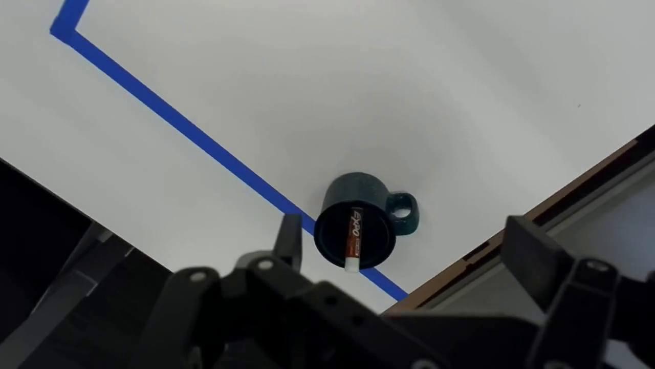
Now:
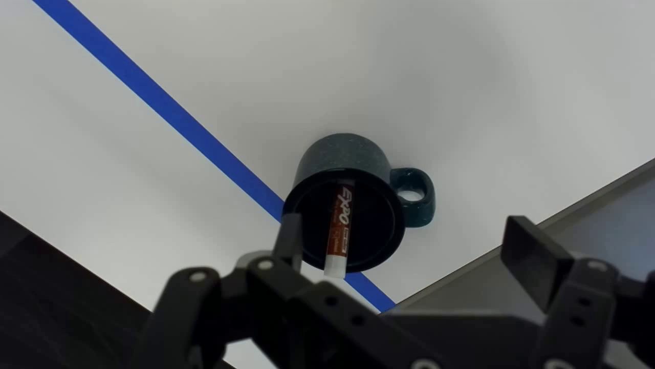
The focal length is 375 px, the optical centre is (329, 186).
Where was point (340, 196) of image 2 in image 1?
[352, 217]
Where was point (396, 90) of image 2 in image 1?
[386, 142]
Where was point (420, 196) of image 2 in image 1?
[407, 213]
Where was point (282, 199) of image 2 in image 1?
[314, 221]
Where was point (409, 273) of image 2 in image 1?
[414, 269]
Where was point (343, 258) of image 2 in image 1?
[356, 259]
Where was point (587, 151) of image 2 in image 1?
[532, 172]
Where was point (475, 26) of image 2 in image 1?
[434, 97]
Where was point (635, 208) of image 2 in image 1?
[653, 202]
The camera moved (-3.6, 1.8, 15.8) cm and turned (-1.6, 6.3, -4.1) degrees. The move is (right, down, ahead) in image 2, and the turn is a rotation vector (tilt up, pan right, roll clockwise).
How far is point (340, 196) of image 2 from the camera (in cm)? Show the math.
Same point in image 1: (352, 217)
Lens distortion: small
Without the rotation = (352, 217) rotated by (1.6, -6.3, 4.1) degrees = (309, 207)
Shift in x = 309 - 340 = -31 px
Pixels from centre = 309 - 329 = -20 px
Depth = (focal length × move right - pixels from centre × move ahead) / shift = (375 × (-3.6) - (-20) × 15.8) / (-31) = (-1350 - (-316)) / (-31) = -1034 / (-31) = 33.4 cm
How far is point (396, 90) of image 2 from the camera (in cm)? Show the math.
Same point in image 1: (386, 142)
Lens distortion: small
Without the rotation = (386, 142) rotated by (1.6, -6.3, 4.1) degrees = (348, 135)
Shift in x = 348 - 396 = -48 px
Pixels from centre = 348 - 329 = 19 px
Depth = (focal length × move right - pixels from centre × move ahead) / shift = (375 × (-3.6) - 19 × 15.8) / (-48) = (-1350 - 300.2) / (-48) = -1650.2 / (-48) = 34.4 cm
